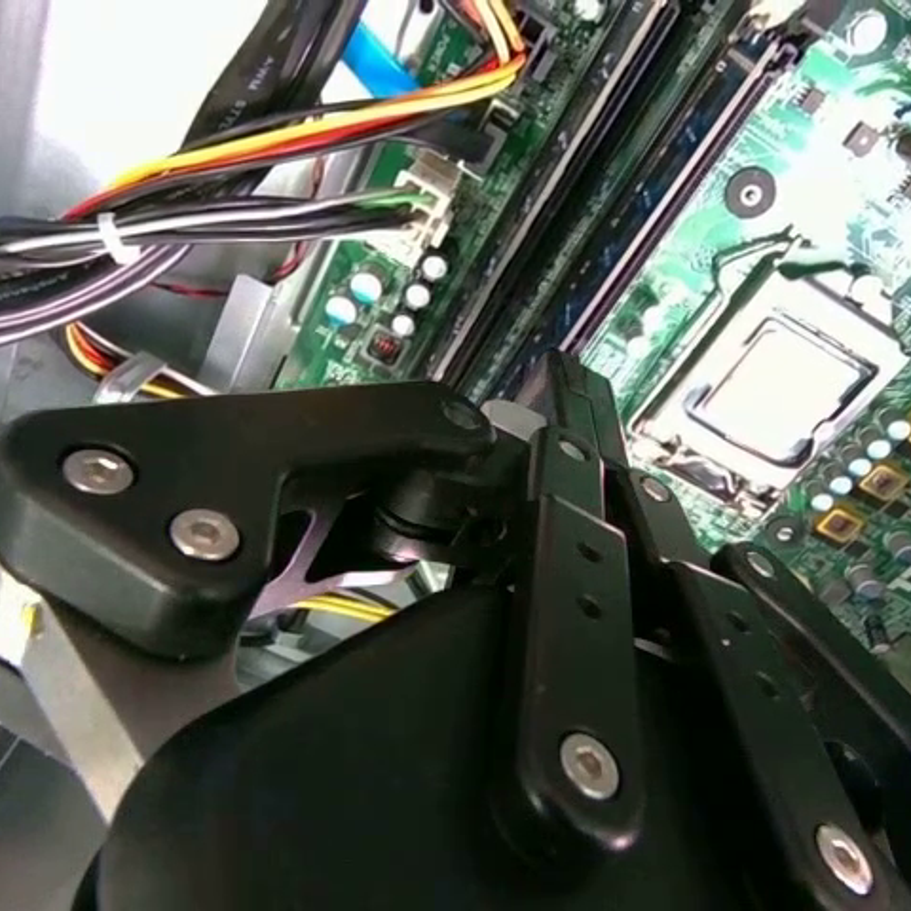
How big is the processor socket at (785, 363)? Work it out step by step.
Real size ≈ 7.3 cm
Endpoints: (676, 473), (872, 277)
Apparent size = √((872 - 676)² + (473 - 277)²) = 277 px
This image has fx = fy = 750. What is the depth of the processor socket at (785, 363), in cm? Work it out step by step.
Depth = focal length × real size / apparent size = 750 × 7.3 / 277 = 19.8 cm
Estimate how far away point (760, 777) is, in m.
0.069
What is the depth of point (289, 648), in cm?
28.8
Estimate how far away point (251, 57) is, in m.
0.117
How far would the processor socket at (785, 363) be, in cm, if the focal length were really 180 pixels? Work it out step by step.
Depth = focal length × real size / apparent size = 180 × 7.3 / 277 = 4.7 cm
